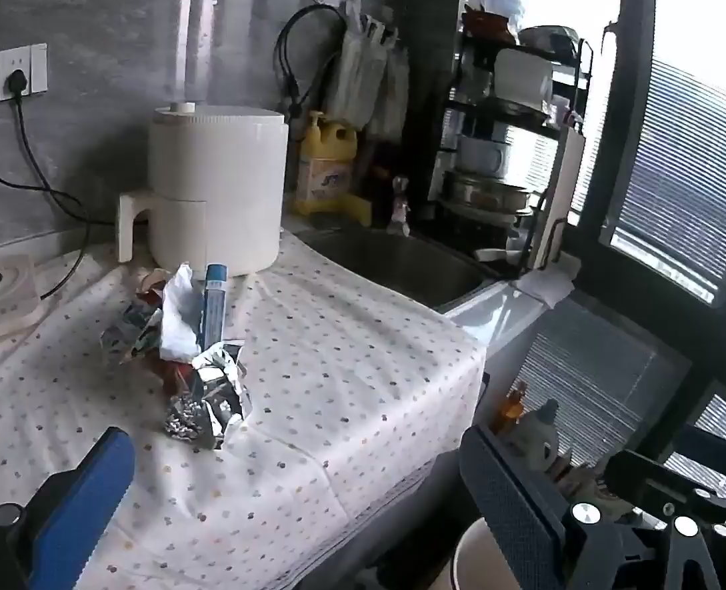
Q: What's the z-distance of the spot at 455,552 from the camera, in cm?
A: approximately 51.4 cm
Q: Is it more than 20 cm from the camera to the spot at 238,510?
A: yes
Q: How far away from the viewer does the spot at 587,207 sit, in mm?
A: approximately 874 mm
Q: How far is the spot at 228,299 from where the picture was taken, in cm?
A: approximately 56.1 cm
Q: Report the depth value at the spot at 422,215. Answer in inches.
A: approximately 39.6 in
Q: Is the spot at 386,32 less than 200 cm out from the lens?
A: yes
